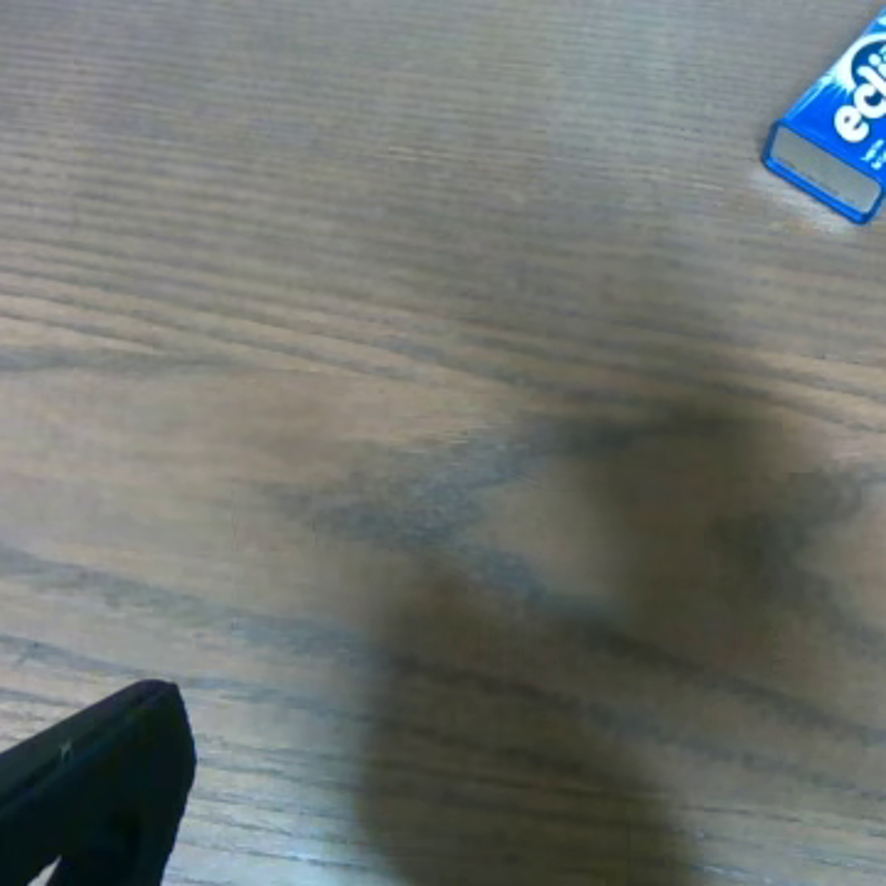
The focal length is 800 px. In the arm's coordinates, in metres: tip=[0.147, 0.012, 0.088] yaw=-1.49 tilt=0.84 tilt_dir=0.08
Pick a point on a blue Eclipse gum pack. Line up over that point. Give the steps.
Blue Eclipse gum pack: at (845, 143)
Where the gripper would land: (546, 746)
Offset right in the picture ≈ 0.082 m
Offset up in the picture ≈ 0.160 m
Picture right, in the arm's axes = (cos(yaw), sin(yaw)) = (cos(-1.49), sin(-1.49)) = (0.081, -0.997)
Picture up, in the arm's axes = (-sin(yaw), cos(yaw)) = (0.997, 0.081)
Move = offset right × picture right + offset up × picture up = 0.082 × (0.081, -0.997) + 0.160 × (0.997, 0.081) = (0.166, -0.069) m
Target = tip + move = (0.147, 0.012) + (0.166, -0.069) = (0.313, -0.057) m
Length of the move = √(0.166² + (-0.069)²) = 0.180 m
Lined up before moving (within 0.02 m)? 0.180 ≥ 0.02, so no
